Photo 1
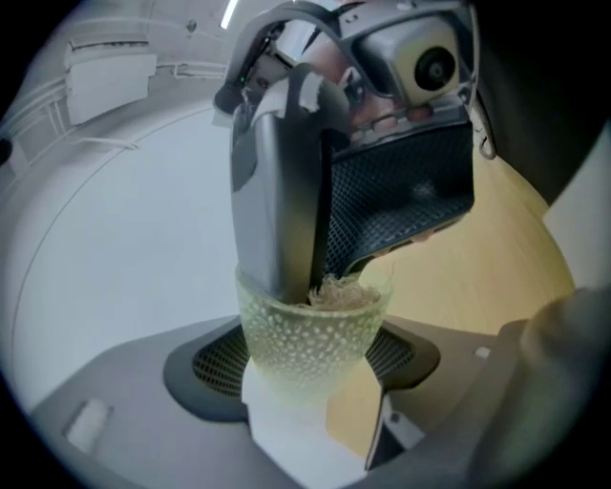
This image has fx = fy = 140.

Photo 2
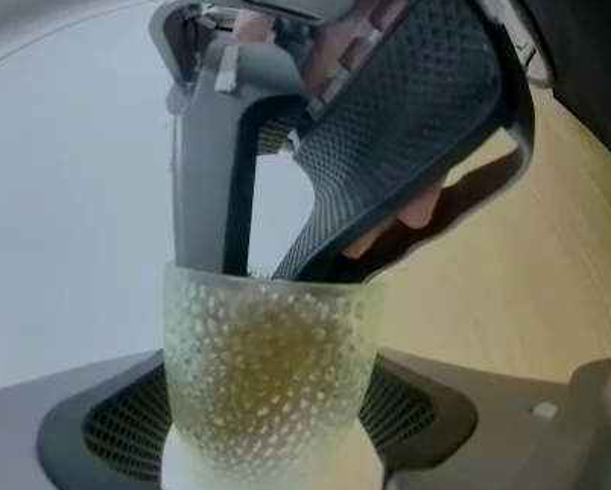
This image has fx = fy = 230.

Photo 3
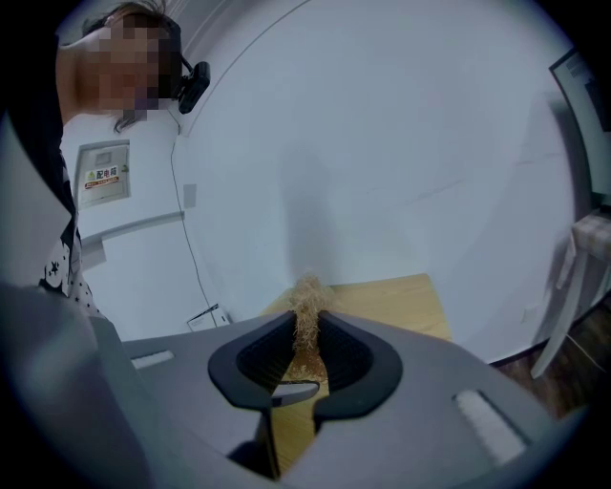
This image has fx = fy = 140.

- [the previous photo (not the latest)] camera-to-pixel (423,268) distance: 30.4 cm
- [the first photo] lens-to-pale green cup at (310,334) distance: 6.2 cm
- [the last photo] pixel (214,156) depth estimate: 72.0 cm
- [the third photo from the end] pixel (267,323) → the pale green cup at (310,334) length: 2.2 cm
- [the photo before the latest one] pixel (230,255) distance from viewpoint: 7.7 cm
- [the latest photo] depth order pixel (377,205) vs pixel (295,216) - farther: pixel (295,216)
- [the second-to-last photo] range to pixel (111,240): 38.3 cm
